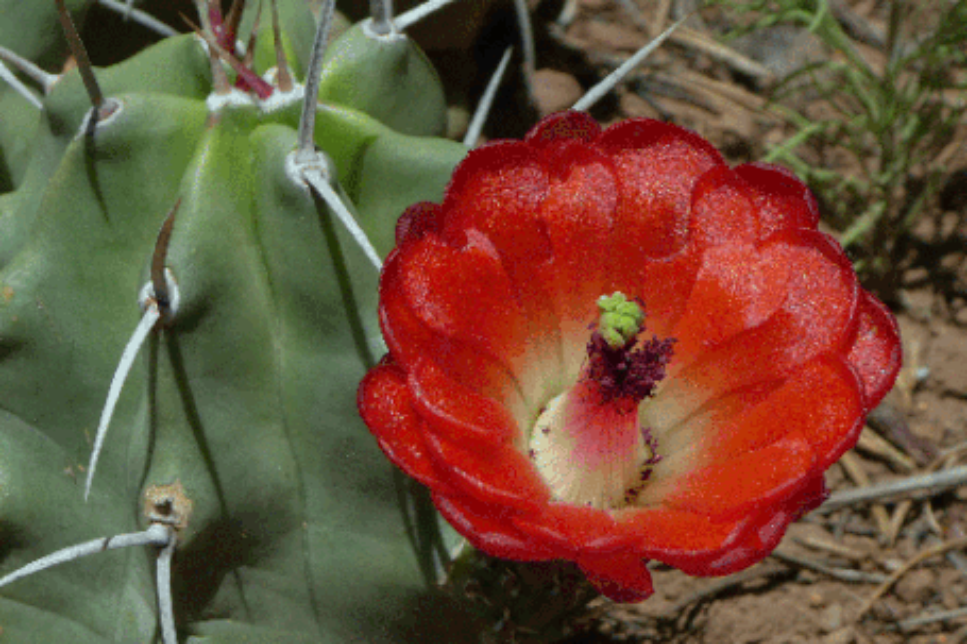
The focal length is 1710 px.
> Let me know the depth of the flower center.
About 16.1 cm
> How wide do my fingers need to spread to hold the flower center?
About 1.1 cm
